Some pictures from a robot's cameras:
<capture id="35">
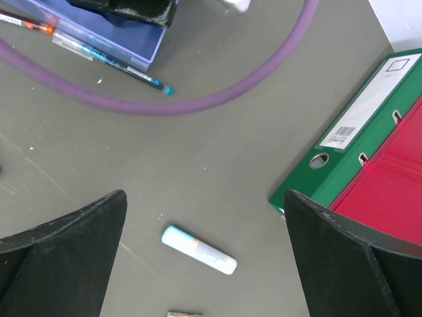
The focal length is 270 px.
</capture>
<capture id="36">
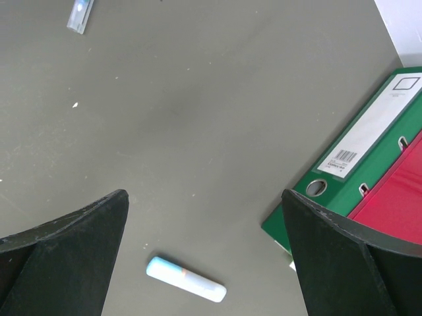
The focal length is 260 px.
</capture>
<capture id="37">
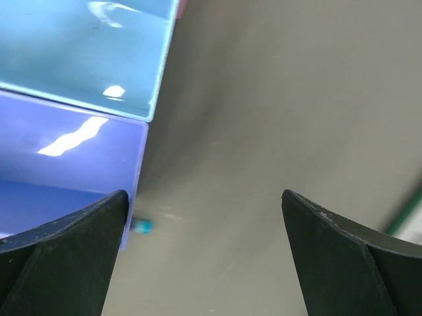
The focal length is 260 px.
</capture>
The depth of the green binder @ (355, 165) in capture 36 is 32.1cm.
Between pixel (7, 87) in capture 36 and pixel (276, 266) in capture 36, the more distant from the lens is pixel (276, 266) in capture 36.
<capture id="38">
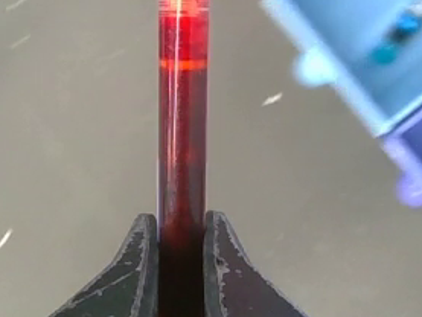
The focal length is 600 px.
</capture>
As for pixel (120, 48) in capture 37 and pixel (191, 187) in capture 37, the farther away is pixel (191, 187) in capture 37.
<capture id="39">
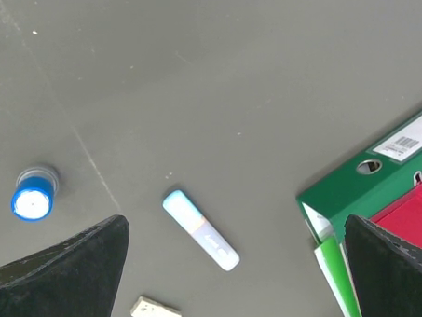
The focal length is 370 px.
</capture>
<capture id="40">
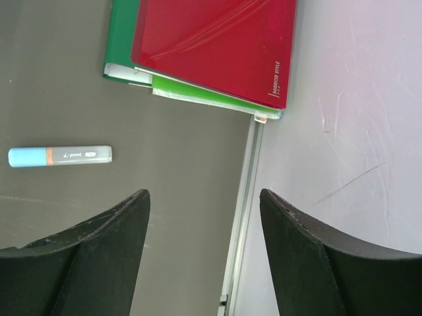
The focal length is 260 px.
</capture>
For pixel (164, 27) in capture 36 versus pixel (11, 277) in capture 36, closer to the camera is pixel (11, 277) in capture 36.
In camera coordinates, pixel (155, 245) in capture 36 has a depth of 32.3cm.
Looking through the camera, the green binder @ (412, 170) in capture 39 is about 39.2cm away.
